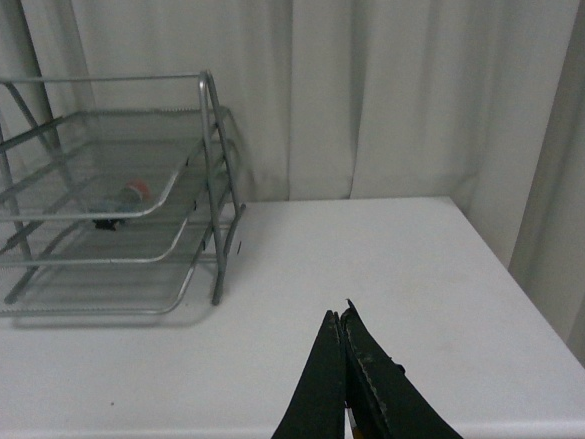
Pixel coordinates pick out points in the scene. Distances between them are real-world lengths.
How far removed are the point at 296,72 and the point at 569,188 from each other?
1.590ft

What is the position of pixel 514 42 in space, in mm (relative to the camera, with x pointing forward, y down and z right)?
(584, -259, 324)

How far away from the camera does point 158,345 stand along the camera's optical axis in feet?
1.463

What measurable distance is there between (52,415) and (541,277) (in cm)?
78.9

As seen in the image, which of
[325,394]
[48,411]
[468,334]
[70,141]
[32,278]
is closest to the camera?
[325,394]

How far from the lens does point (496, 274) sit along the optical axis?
0.548 m

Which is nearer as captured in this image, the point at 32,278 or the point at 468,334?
the point at 468,334

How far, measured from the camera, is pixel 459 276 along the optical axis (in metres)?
0.544

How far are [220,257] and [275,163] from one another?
240mm

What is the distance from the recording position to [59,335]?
464 millimetres

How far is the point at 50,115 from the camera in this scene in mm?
640

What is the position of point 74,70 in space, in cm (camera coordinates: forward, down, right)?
(61.5, -23.1, -33.8)

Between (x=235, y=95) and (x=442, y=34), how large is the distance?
327 mm

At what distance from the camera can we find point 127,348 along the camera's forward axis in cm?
44.3

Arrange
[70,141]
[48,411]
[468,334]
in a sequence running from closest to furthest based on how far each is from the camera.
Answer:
[48,411] < [468,334] < [70,141]

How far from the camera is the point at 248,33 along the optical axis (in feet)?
1.949

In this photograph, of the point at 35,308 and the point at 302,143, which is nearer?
the point at 35,308

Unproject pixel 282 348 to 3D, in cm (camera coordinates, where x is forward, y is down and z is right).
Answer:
(43.9, 14.3, -1.1)

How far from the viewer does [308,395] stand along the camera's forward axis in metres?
0.069

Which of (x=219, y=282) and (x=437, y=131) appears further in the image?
(x=437, y=131)

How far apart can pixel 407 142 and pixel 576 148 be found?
0.261m

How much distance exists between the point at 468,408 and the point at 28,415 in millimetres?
421

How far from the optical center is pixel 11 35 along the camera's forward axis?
577 mm
